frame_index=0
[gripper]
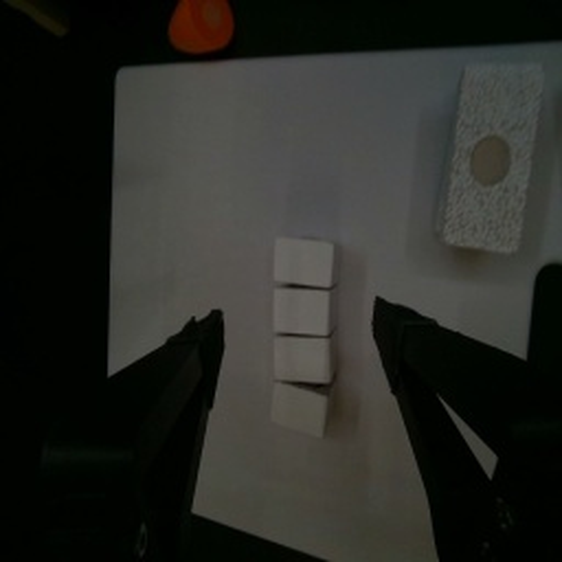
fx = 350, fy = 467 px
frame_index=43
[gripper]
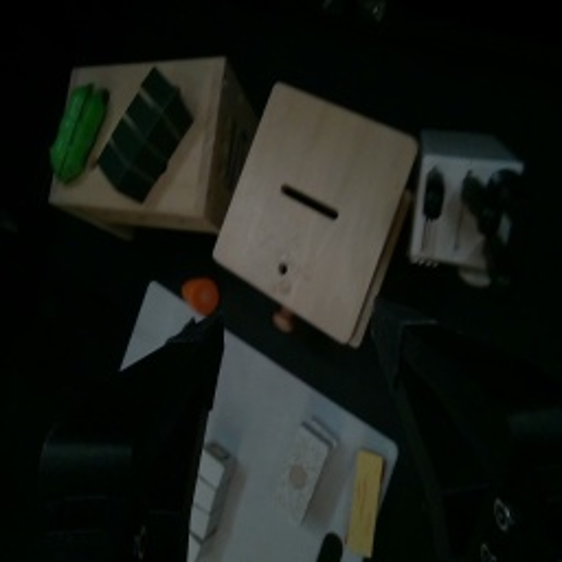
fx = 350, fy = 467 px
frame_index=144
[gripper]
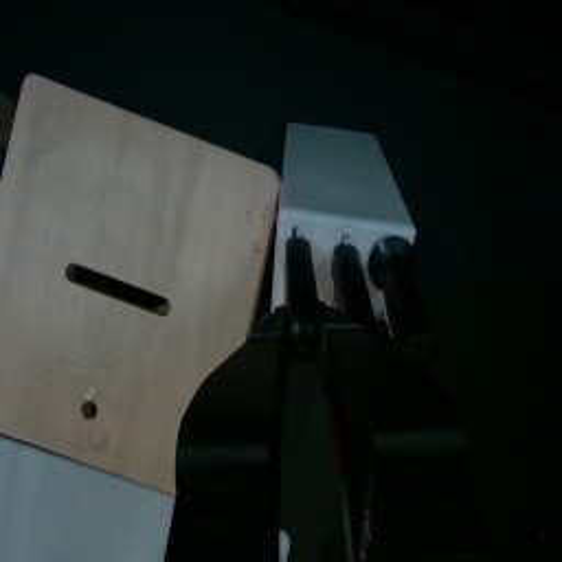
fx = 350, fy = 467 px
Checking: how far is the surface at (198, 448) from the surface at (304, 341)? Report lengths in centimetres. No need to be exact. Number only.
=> 6
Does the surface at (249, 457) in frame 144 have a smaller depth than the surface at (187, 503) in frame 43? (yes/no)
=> yes
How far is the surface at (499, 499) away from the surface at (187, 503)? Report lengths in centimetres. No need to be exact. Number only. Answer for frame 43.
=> 8
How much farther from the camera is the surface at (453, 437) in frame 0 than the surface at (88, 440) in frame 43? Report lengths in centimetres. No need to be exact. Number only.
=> 4
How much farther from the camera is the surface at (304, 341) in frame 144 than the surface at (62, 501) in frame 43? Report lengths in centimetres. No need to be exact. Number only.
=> 5
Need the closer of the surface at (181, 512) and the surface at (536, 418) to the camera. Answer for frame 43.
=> surface at (536, 418)
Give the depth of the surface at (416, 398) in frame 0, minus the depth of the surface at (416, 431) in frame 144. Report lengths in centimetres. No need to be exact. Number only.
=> 5
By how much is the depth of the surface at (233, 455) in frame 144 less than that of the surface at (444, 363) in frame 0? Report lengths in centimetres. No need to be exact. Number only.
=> 2
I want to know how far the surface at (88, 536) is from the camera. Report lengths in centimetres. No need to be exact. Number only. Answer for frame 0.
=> 7
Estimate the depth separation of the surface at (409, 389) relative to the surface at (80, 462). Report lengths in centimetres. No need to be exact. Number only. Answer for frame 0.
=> 5
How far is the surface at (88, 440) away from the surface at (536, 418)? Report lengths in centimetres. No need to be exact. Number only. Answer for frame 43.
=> 9
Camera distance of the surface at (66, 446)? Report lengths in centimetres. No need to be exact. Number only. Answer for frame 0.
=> 7
